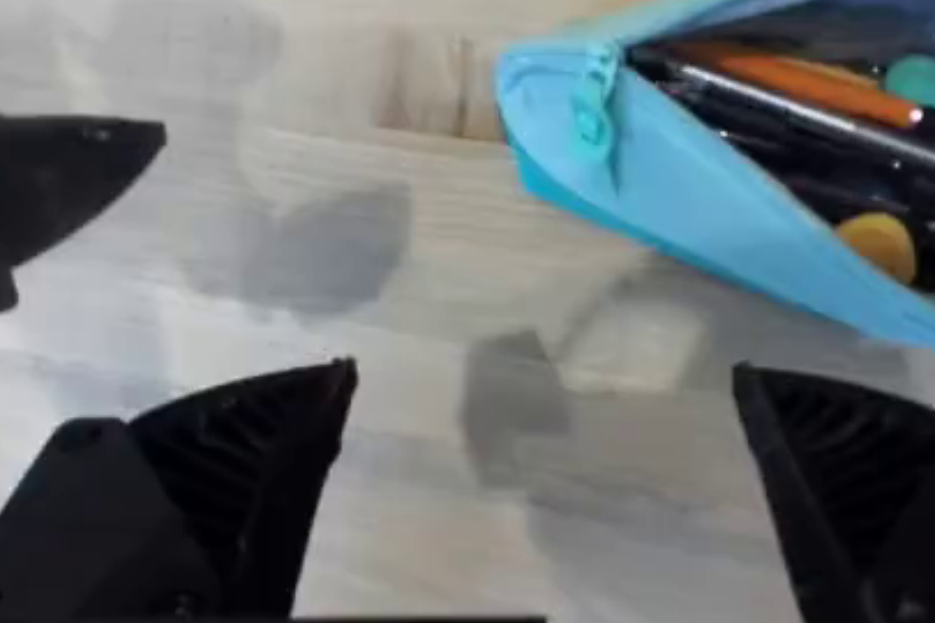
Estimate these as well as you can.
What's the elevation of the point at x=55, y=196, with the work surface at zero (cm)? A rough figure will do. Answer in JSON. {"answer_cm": 20}
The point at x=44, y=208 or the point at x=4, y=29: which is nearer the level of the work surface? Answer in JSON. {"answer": "point at x=4, y=29"}
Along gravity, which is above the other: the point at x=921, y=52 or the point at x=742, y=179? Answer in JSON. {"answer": "point at x=742, y=179"}
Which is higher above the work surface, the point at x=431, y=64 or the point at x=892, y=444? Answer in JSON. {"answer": "point at x=892, y=444"}
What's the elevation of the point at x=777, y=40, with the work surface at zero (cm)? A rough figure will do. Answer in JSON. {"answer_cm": 4}
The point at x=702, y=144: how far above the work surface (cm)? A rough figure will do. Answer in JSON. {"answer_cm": 9}
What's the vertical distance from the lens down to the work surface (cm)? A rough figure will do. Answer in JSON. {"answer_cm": 37}
